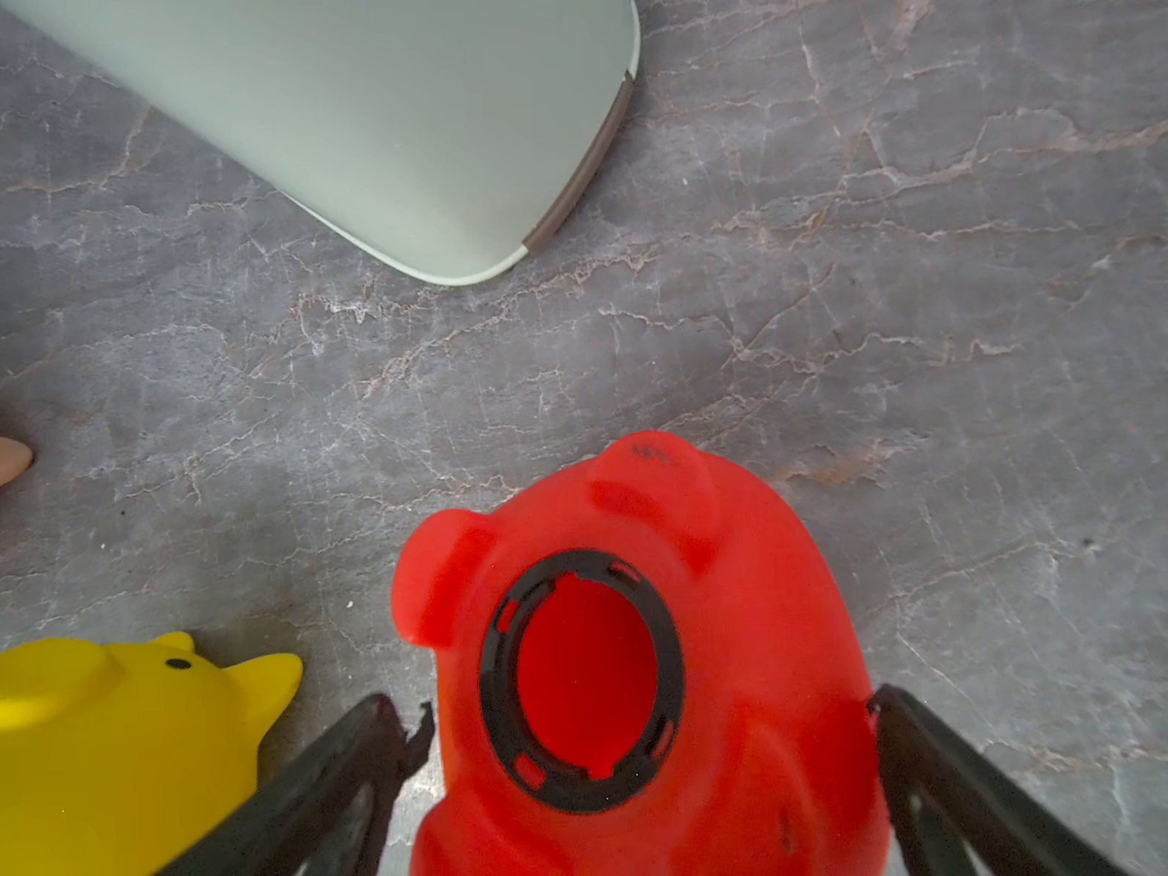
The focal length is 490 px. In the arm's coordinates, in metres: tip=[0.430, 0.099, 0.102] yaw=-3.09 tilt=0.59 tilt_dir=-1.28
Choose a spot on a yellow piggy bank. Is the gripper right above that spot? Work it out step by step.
Yellow piggy bank: at (102, 740)
Spot straight below the gripper: (637, 715)
Offset right in the image ≈ -0.166 m
Offset up in the image ≈ -0.029 m
Image right, in the arm's axes = (cos(yaw), sin(yaw)) = (cos(-3.09), sin(-3.09)) = (-0.999, -0.052)
Image up, in the arm's axes = (-sin(yaw), cos(yaw)) = (0.052, -0.999)
Move = offset right × image right + offset up × image up = -0.166 × (-0.999, -0.052) + (-0.029) × (0.052, -0.999) = (0.164, 0.038) m
Goal = tip + move = (0.430, 0.099) + (0.164, 0.038) = (0.594, 0.137) m
Distance to move = √(0.164² + 0.038²) = 0.168 m
Lined up (within 0.02 m)? 0.168 ≥ 0.02, so no
